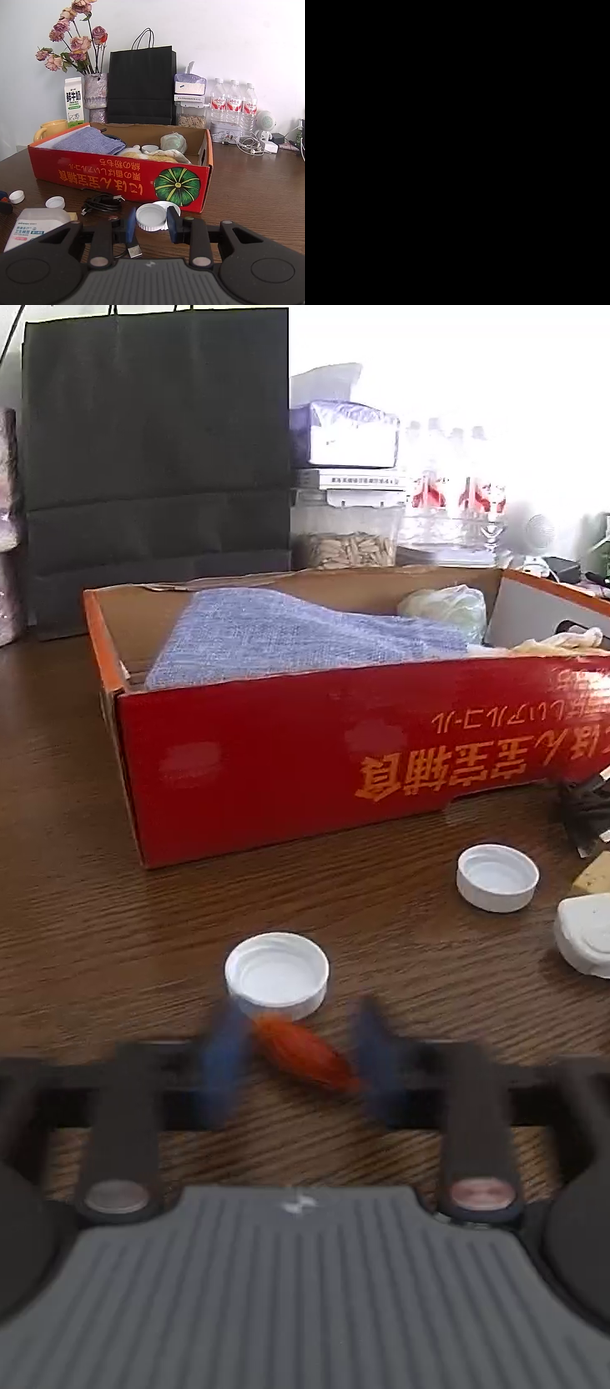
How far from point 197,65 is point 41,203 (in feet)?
2.242

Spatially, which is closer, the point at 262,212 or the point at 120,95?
the point at 262,212

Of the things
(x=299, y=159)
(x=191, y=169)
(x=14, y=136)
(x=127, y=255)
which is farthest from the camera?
(x=14, y=136)

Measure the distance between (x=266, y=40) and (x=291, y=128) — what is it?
39.1 cm

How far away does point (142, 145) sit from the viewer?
0.460 meters

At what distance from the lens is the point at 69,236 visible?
0.221 feet

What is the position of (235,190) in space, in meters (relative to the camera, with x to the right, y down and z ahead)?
(0.148, 0.064, 0.281)

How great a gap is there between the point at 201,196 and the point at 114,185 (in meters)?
0.122

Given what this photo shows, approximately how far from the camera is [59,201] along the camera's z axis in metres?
0.223

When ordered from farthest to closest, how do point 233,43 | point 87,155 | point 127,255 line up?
point 233,43 > point 87,155 > point 127,255

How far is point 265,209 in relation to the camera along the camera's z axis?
223 mm

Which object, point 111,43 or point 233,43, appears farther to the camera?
point 111,43

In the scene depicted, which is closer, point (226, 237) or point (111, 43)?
point (226, 237)

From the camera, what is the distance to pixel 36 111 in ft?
3.046

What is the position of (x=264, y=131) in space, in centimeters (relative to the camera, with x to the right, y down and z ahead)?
(43.7, -9.3, 57.9)

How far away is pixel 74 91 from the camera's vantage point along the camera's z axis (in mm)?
625

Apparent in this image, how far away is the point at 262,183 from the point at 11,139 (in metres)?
1.629

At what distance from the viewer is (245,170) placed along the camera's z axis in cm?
36.0

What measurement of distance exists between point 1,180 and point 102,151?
0.279 m

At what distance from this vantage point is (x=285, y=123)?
580mm

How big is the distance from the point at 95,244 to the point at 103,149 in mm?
239

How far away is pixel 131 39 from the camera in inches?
25.67

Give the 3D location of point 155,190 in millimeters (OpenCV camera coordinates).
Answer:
(4, 50, 228)
